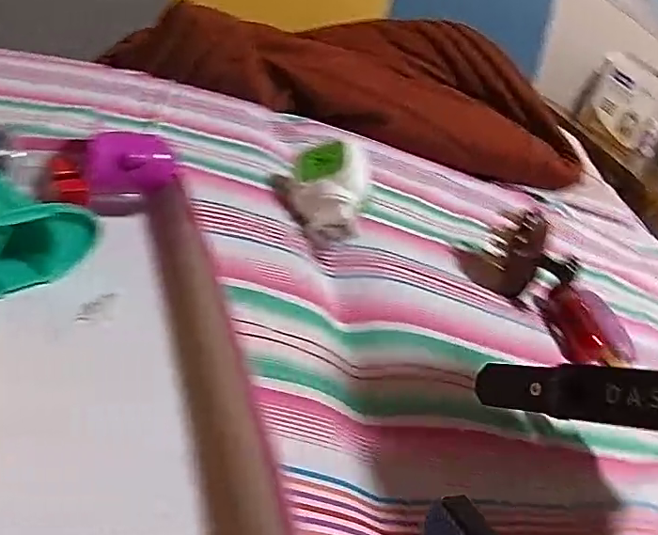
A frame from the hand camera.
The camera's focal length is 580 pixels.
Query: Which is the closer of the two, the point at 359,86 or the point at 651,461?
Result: the point at 651,461
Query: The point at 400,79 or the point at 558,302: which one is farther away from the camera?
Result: the point at 400,79
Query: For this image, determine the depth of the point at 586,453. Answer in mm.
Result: 279 mm
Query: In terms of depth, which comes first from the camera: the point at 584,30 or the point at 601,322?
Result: the point at 601,322
